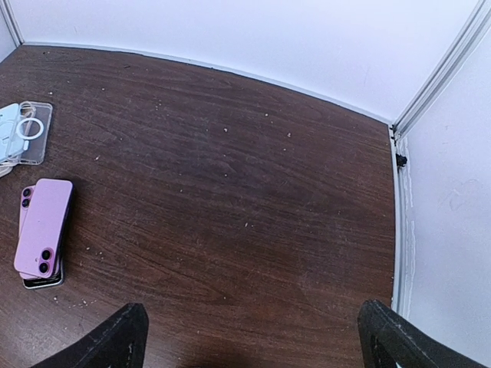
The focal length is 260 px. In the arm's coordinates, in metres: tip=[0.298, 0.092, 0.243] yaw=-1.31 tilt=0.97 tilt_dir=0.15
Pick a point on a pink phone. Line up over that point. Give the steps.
Pink phone: at (36, 253)
Going straight down, the gripper lands at: (226, 324)
Gap right in the picture ≈ -0.262 m
Gap up in the picture ≈ 0.057 m
Picture right, in the arm's axes = (cos(yaw), sin(yaw)) = (cos(-1.31), sin(-1.31)) = (0.258, -0.966)
Picture up, in the arm's axes = (-sin(yaw), cos(yaw)) = (0.966, 0.258)
Move = gap right · picture right + gap up · picture up = -0.262 · (0.258, -0.966) + 0.057 · (0.966, 0.258) = (-0.013, 0.268) m
New position = tip + move = (0.298, 0.092) + (-0.013, 0.268) = (0.285, 0.360) m
Length of the move = √((-0.013)² + 0.268²) = 0.268 m
Lined up before the move (within 0.02 m)? 0.268 ≥ 0.02, so no
